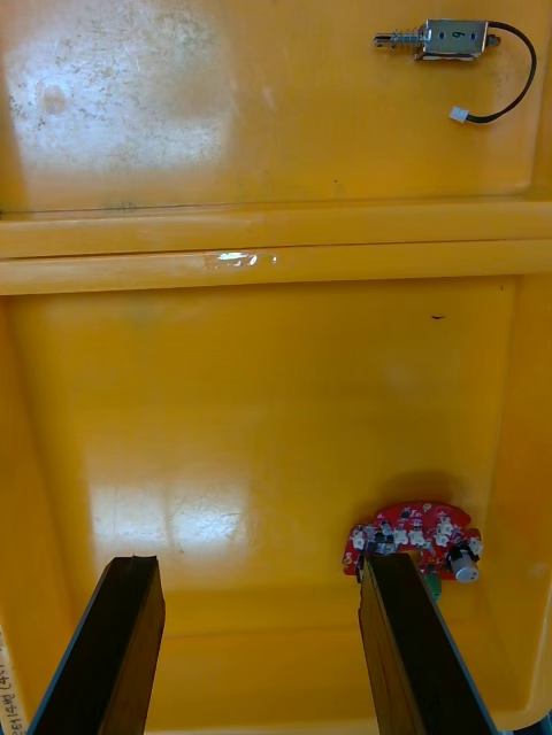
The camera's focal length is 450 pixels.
Input: I need to know which of the surface at (497, 559) and the surface at (377, 198) is farther from the camera.
Output: Comparing the surface at (377, 198) and the surface at (497, 559), the more distant object is the surface at (497, 559).
Input: What's the as-the-crow-flies distance from the surface at (506, 24) to the surface at (50, 624)? Roughly is fine.
Output: The straight-line distance between the surface at (506, 24) and the surface at (50, 624) is 17 inches.
Input: Which is at a greater distance from the camera, the surface at (50, 624) or the surface at (453, 120)?
Output: When the surface at (50, 624) and the surface at (453, 120) are compared by camera distance, the farther is the surface at (50, 624).
Input: which one closer to camera, the surface at (20, 419) or the surface at (506, 24)?
Output: Between the surface at (20, 419) and the surface at (506, 24), the one more in the foreground is the surface at (506, 24).
Input: What distance separates the surface at (100, 481) from the camera? Roughly is fine.
Output: Looking through the camera, the surface at (100, 481) is about 12 inches away.
Input: Report the point-to-point distance between the surface at (497, 559) and the surface at (100, 481). Roughly is fine.
Output: The surface at (497, 559) and the surface at (100, 481) are 11 inches apart.
